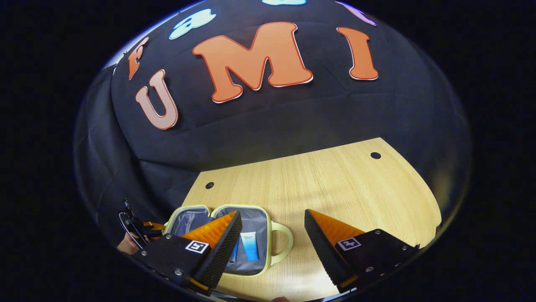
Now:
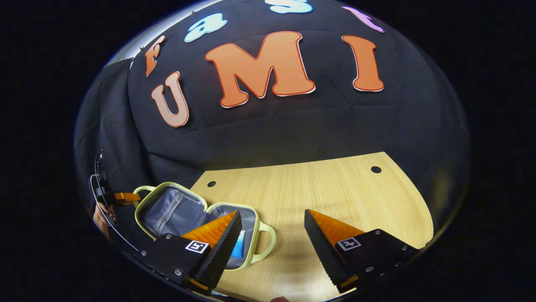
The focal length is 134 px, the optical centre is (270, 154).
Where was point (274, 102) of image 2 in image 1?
[270, 94]
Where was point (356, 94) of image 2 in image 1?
[353, 83]
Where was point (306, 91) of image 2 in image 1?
[304, 81]
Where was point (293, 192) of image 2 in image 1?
[298, 185]
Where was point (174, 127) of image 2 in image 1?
[163, 129]
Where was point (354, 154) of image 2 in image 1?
[351, 142]
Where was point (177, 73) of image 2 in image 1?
[162, 71]
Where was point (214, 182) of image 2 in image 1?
[212, 183]
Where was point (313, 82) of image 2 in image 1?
[311, 71]
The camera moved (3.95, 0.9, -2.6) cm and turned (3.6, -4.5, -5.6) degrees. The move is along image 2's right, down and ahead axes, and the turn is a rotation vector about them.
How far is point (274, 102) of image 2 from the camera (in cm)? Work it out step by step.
Match in image 1: (270, 94)
Lens distortion: too large to triangulate
Depth: about 44.4 cm
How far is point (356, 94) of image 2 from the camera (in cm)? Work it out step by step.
Match in image 1: (353, 83)
Lens distortion: too large to triangulate
Depth: about 37.3 cm
